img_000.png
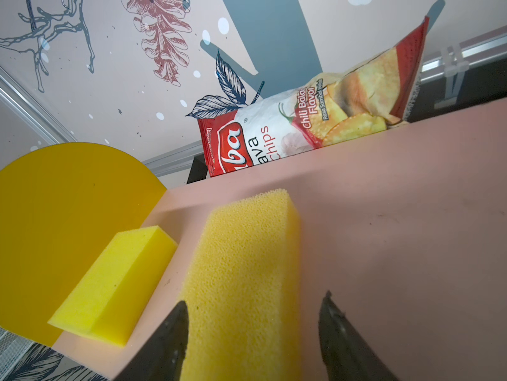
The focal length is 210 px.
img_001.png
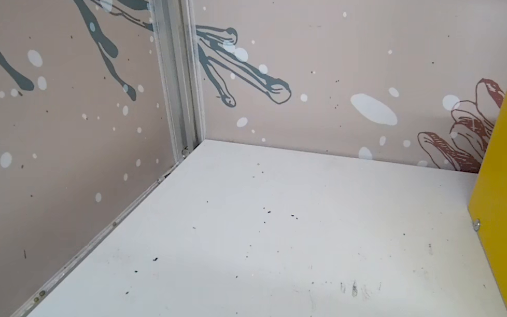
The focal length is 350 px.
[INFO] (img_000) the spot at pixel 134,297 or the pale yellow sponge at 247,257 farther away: The spot at pixel 134,297
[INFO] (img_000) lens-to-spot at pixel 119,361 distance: 154 millimetres
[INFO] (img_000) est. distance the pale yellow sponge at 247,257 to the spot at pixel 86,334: 127 millimetres
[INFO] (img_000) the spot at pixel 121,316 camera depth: 161 millimetres
